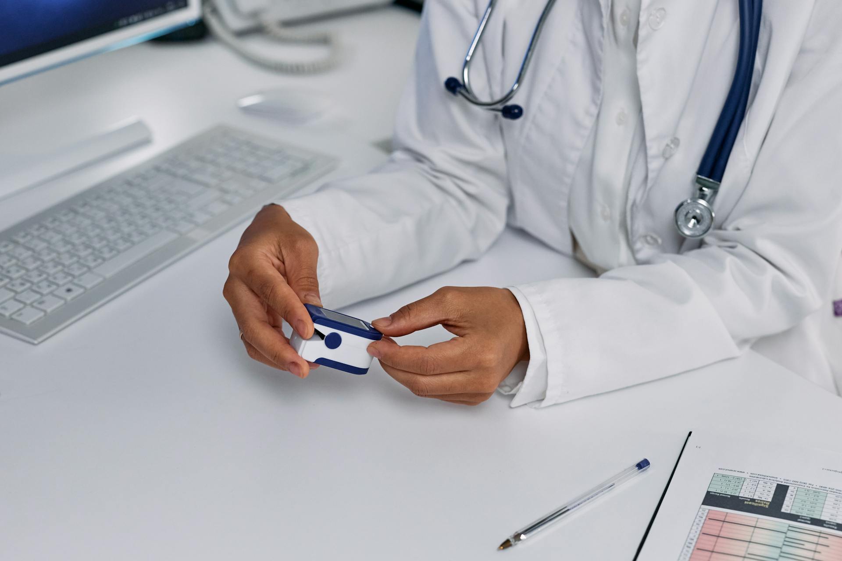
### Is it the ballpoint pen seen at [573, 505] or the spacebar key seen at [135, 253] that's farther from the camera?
the spacebar key

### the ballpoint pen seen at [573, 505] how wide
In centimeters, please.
0.6 centimeters

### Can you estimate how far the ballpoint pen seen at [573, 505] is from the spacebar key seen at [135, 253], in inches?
19.8 inches

